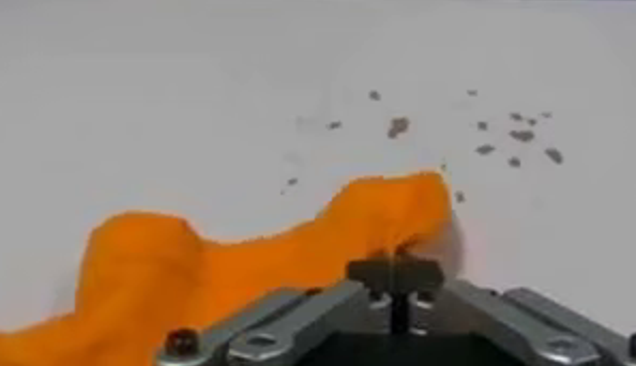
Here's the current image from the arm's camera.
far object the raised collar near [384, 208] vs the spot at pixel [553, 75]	The spot at pixel [553, 75]
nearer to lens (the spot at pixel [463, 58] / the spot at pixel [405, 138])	The spot at pixel [405, 138]
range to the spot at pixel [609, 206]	271 mm
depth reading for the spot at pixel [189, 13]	454 mm
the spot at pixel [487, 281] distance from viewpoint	248 mm
